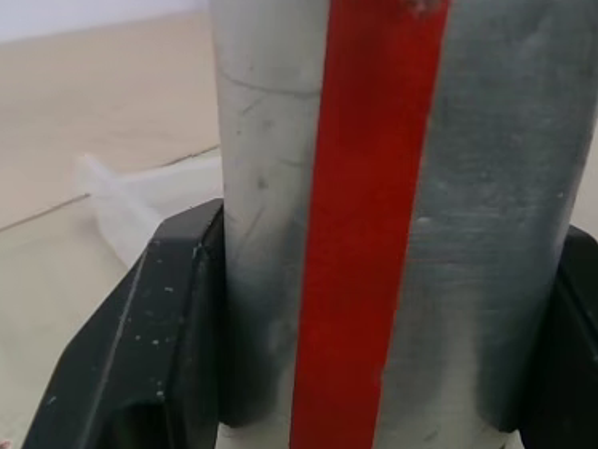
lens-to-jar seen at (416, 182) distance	59 mm
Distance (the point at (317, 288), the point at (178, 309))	15 mm
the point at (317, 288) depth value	64 mm
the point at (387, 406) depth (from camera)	71 mm
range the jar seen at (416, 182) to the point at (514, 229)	12 mm
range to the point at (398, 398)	71 mm
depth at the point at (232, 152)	67 mm
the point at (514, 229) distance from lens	63 mm
